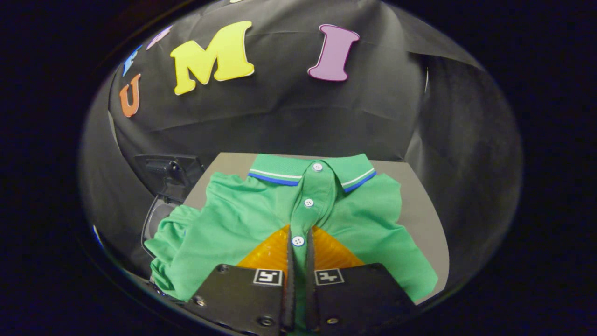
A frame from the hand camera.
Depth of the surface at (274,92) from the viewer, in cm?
45.9
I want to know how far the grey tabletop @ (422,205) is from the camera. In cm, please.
16.6
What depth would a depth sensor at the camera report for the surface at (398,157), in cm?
57.3
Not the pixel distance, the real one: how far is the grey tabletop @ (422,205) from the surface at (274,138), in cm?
57.6
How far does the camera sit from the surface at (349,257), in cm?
8.3
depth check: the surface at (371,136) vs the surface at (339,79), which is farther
surface at (371,136)
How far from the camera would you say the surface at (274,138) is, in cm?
61.0
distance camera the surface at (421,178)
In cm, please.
46.6
